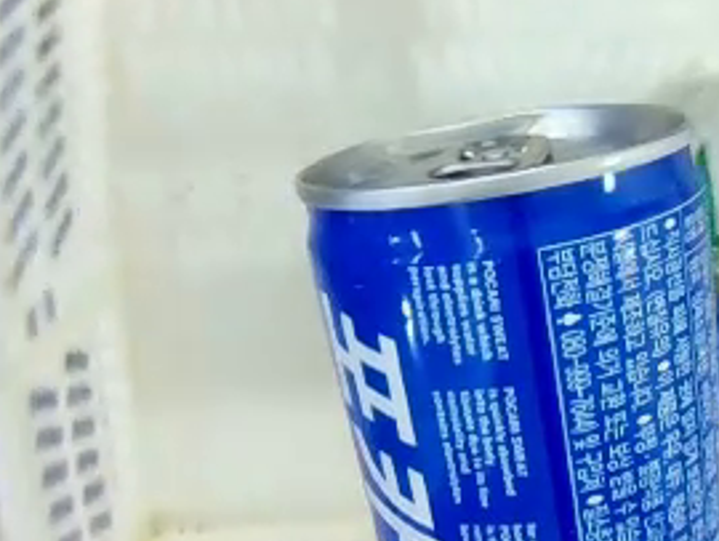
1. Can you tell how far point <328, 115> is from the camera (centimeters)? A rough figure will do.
37 centimeters
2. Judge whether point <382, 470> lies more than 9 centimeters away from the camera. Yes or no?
Yes
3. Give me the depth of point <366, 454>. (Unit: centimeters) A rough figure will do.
12 centimeters
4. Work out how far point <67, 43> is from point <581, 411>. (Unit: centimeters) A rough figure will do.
27 centimeters
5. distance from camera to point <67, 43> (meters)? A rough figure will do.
0.32 meters
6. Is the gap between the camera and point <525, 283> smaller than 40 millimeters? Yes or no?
No
